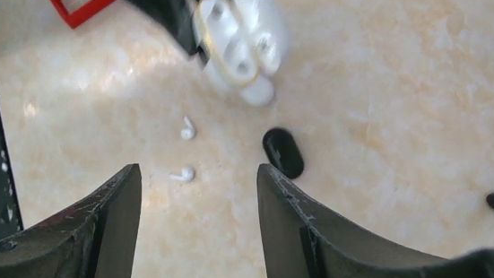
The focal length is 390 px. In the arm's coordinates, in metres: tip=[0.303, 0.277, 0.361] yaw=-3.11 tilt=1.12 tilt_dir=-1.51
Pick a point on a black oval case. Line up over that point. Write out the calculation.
Black oval case: pixel (283, 152)
Where the gripper would land: (218, 206)
Gap right in the image ≈ 0.079 m
Gap up in the image ≈ 0.062 m
Image right, in the arm's axes = (cos(yaw), sin(yaw)) = (cos(-3.11), sin(-3.11)) = (-1.000, -0.032)
Image up, in the arm's axes = (-sin(yaw), cos(yaw)) = (0.032, -1.000)
Move = gap right · image right + gap up · image up = 0.079 · (-1.000, -0.032) + 0.062 · (0.032, -1.000) = (-0.077, -0.065) m
New position = tip + move = (0.303, 0.277) + (-0.077, -0.065) = (0.226, 0.212) m
Distance to move = √((-0.077)² + (-0.065)²) = 0.101 m
Lined up to begin with (within 0.02 m)? 0.101 ≥ 0.02, so no
